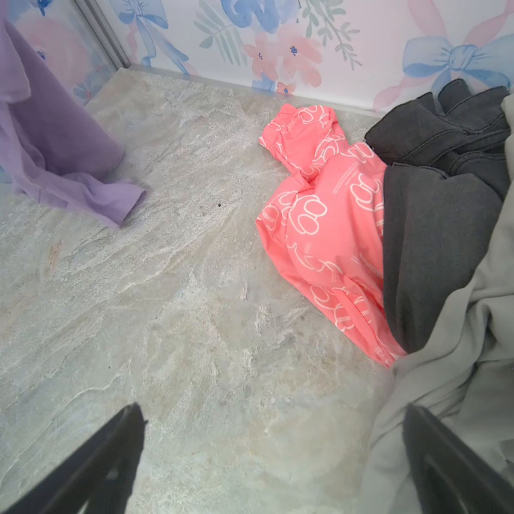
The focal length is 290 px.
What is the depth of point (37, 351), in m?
0.383
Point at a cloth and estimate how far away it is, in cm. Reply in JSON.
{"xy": [319, 223], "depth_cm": 29.1}
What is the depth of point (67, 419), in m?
0.338
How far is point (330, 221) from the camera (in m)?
0.288
